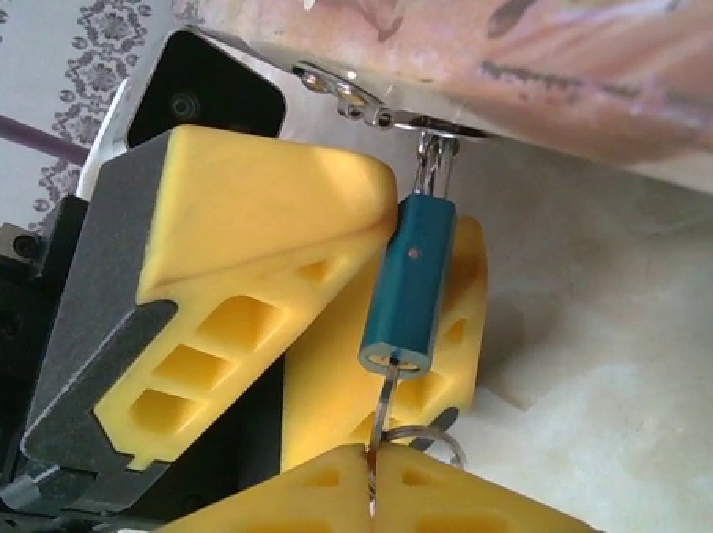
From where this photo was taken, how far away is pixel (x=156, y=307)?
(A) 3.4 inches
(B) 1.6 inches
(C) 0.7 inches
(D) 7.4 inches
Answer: (A) 3.4 inches
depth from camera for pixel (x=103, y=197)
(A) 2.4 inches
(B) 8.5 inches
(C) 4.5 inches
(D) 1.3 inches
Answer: (C) 4.5 inches
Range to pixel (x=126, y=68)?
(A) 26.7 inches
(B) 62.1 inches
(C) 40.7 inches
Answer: (A) 26.7 inches
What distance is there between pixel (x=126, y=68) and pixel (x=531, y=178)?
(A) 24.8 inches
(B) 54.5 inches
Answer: (A) 24.8 inches
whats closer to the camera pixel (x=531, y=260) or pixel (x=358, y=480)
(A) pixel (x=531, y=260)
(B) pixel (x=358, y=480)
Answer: (B) pixel (x=358, y=480)
